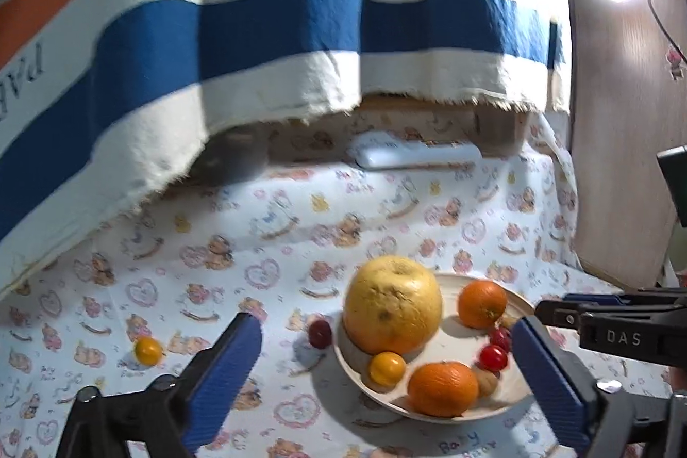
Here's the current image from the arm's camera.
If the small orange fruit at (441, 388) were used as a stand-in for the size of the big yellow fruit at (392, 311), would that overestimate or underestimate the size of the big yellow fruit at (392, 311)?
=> Underestimate.
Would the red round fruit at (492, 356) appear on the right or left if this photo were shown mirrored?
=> Left.
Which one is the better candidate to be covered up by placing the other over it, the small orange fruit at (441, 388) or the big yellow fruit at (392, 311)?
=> The small orange fruit.
